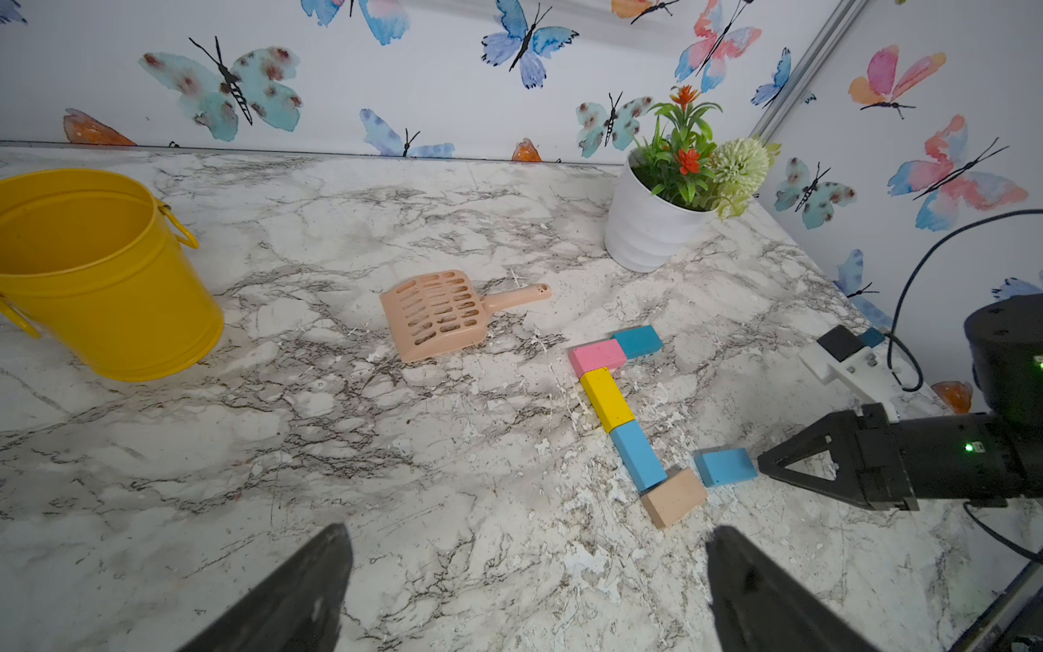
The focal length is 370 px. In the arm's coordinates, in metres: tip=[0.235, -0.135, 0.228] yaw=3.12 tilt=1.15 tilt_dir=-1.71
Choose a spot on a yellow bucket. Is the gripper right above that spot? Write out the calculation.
Yellow bucket: at (99, 277)
Where the gripper would land: (451, 605)
Error right in the picture ≈ -0.245 m
Error up in the picture ≈ 0.149 m
Picture right, in the arm's axes = (cos(yaw), sin(yaw)) = (cos(3.12), sin(3.12)) = (-1.000, 0.022)
Picture up, in the arm's axes = (-sin(yaw), cos(yaw)) = (-0.022, -1.000)
Move = error right × picture right + error up × picture up = -0.245 × (-1.000, 0.022) + 0.149 × (-0.022, -1.000) = (0.242, -0.154) m
New position = tip + move = (0.235, -0.135) + (0.242, -0.154) = (0.477, -0.289) m
Distance to move = √(0.242² + (-0.154)²) = 0.287 m
Lined up (within 0.02 m)? 0.287 ≥ 0.02, so no
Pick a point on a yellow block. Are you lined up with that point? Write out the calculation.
Yellow block: at (606, 397)
Where the gripper would land: (451, 605)
Error right in the picture ≈ 0.135 m
Error up in the picture ≈ 0.163 m
Picture right, in the arm's axes = (cos(yaw), sin(yaw)) = (cos(3.12), sin(3.12)) = (-1.000, 0.022)
Picture up, in the arm's axes = (-sin(yaw), cos(yaw)) = (-0.022, -1.000)
Move = error right × picture right + error up × picture up = 0.135 × (-1.000, 0.022) + 0.163 × (-0.022, -1.000) = (-0.139, -0.160) m
New position = tip + move = (0.235, -0.135) + (-0.139, -0.160) = (0.096, -0.295) m
Distance to move = √((-0.139)² + (-0.160)²) = 0.212 m
Lined up (within 0.02 m)? 0.212 ≥ 0.02, so no
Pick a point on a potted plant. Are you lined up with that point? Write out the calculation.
Potted plant: at (686, 180)
Where the gripper would land: (451, 605)
Error right in the picture ≈ 0.206 m
Error up in the picture ≈ 0.364 m
Picture right, in the arm's axes = (cos(yaw), sin(yaw)) = (cos(3.12), sin(3.12)) = (-1.000, 0.022)
Picture up, in the arm's axes = (-sin(yaw), cos(yaw)) = (-0.022, -1.000)
Move = error right × picture right + error up × picture up = 0.206 × (-1.000, 0.022) + 0.364 × (-0.022, -1.000) = (-0.214, -0.359) m
New position = tip + move = (0.235, -0.135) + (-0.214, -0.359) = (0.021, -0.494) m
Distance to move = √((-0.214)² + (-0.359)²) = 0.418 m
Lined up (within 0.02 m)? 0.418 ≥ 0.02, so no
